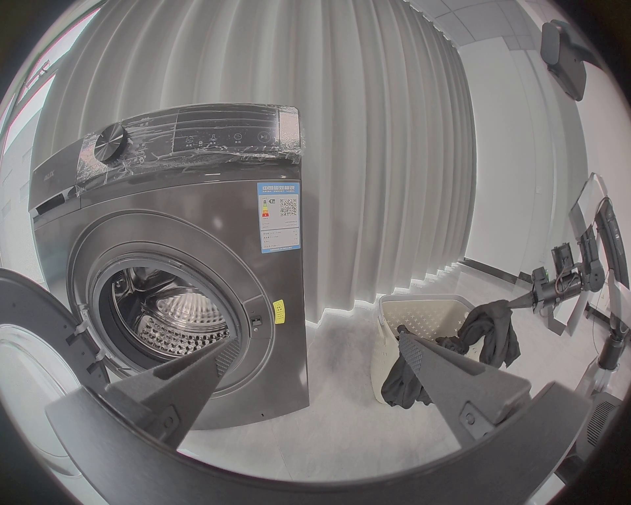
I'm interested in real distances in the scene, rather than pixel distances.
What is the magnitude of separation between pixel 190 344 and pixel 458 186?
2.062 m

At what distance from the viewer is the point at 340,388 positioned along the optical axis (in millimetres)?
558

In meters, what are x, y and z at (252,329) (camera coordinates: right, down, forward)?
(-0.123, 0.150, 0.305)

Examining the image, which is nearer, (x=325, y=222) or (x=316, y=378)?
(x=316, y=378)

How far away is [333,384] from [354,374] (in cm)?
10.4

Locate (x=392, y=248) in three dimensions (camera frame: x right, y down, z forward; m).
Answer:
(0.509, -0.030, 1.062)

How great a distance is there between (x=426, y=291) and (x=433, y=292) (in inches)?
2.65

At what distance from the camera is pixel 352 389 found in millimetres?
549

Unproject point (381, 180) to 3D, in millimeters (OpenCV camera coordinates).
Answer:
(358, -392, 849)

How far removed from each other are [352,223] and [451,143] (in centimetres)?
121.8

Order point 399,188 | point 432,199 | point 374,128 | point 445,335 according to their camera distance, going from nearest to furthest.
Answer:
point 445,335
point 374,128
point 399,188
point 432,199

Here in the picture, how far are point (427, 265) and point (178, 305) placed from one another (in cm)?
164.3

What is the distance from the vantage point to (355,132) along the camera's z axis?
0.703m

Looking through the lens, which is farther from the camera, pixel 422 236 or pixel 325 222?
pixel 422 236

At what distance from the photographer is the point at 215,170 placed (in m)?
0.201

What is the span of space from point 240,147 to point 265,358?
0.403 m

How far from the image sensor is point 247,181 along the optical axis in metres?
0.225

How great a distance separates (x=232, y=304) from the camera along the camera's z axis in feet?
0.917

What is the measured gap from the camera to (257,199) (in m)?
0.238

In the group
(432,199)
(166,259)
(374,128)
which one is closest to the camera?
(166,259)

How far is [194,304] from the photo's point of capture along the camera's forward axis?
505 mm

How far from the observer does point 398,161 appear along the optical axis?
882mm

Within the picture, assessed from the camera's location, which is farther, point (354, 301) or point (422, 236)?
point (422, 236)
